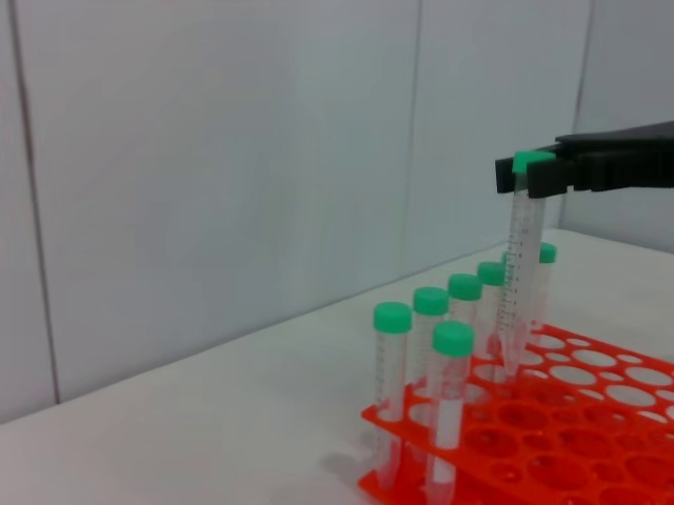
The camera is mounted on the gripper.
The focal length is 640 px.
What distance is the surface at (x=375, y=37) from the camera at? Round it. roughly 0.60 m
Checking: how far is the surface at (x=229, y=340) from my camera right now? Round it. roughly 0.57 m
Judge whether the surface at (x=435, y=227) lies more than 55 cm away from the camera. yes
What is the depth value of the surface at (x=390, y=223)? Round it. roughly 0.68 m
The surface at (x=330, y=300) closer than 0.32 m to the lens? no
